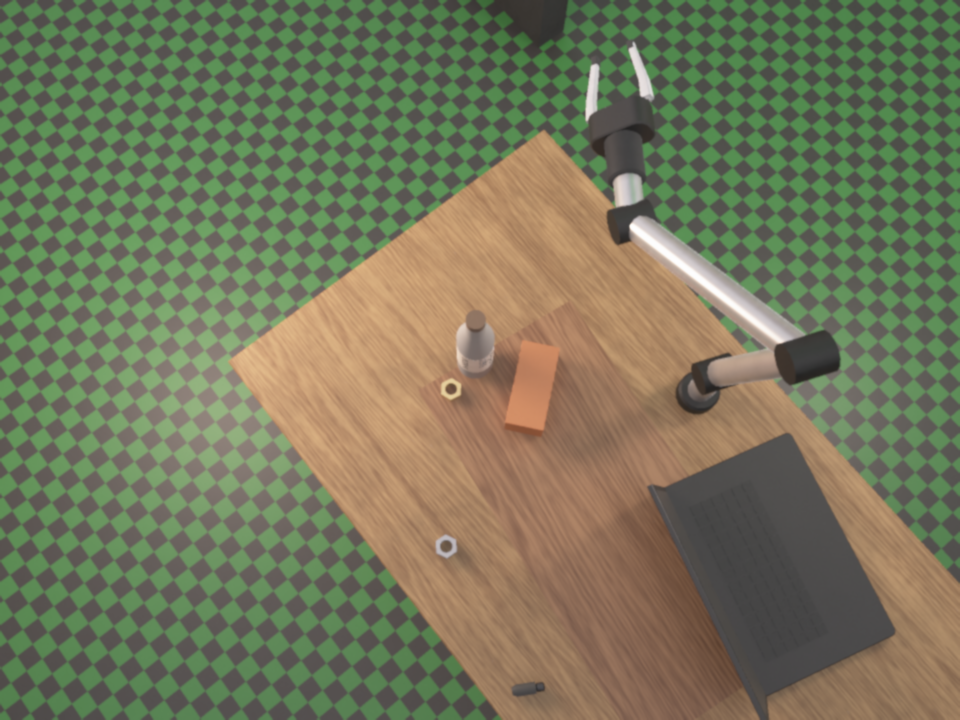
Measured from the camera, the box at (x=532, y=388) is 1.59 m away.
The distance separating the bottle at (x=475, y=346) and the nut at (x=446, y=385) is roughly 0.16 m.
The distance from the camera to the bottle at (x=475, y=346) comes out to 1.49 m.
